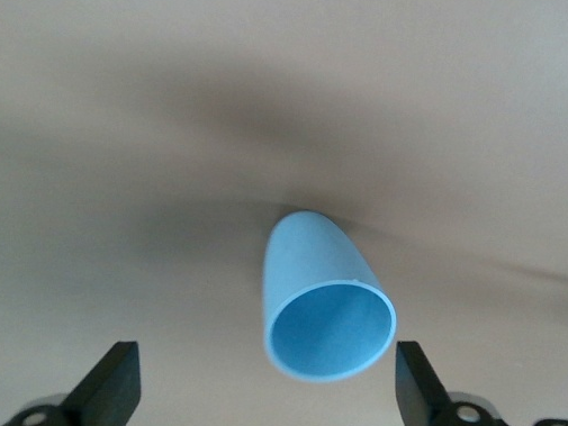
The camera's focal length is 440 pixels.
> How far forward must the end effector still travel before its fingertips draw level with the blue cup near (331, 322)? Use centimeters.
13.0
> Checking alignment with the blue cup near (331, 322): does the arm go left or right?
right
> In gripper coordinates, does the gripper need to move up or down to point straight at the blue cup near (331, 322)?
down
